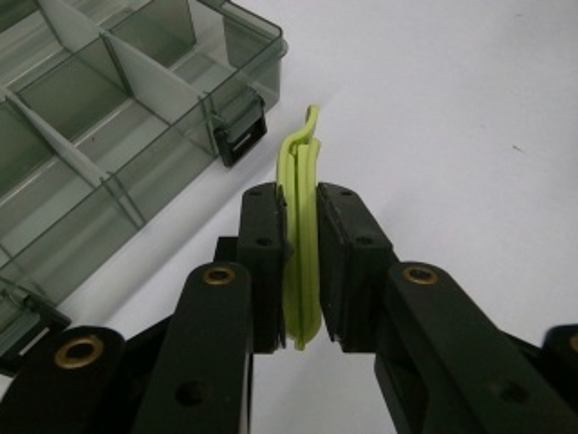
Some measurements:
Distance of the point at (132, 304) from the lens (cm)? about 15.5 centimetres
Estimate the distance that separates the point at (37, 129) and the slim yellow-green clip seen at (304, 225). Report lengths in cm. about 14.1 centimetres
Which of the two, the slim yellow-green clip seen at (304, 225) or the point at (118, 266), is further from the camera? the point at (118, 266)
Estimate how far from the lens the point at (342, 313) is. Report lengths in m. about 0.083 metres
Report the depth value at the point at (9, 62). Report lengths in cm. about 20.6 centimetres
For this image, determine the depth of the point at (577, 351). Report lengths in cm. about 6.1 centimetres
